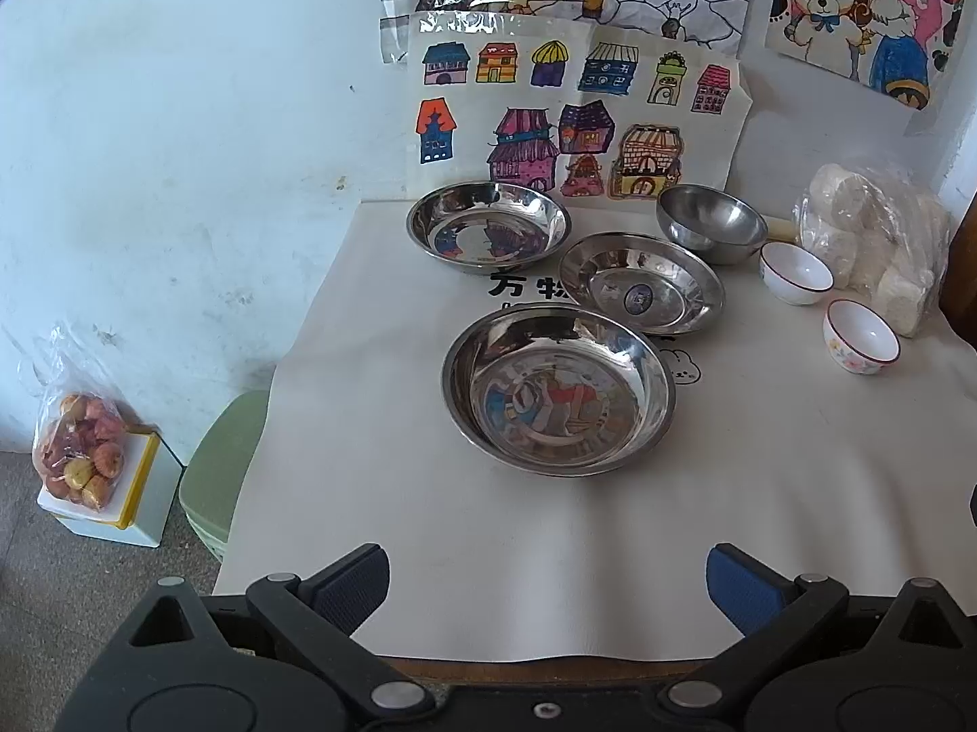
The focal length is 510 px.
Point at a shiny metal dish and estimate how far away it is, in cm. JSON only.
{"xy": [645, 283], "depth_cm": 48.1}
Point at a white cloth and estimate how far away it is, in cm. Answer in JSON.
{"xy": [788, 457], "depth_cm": 36.6}
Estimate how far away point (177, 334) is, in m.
0.68
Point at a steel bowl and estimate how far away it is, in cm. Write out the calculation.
Pixel: (555, 390)
Edges: (445, 358), (669, 423)
Apparent size = √((669 − 445)² + (423 − 358)²) = 233 px
Physical size ≈ 16.5 cm
Distance = focal length × physical size ÷ apparent size = 510 × 16.5 ÷ 233 = 36.1 cm
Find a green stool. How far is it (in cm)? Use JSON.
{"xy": [212, 479], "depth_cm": 60.1}
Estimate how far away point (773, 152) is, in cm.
49.9
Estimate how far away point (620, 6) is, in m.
0.37
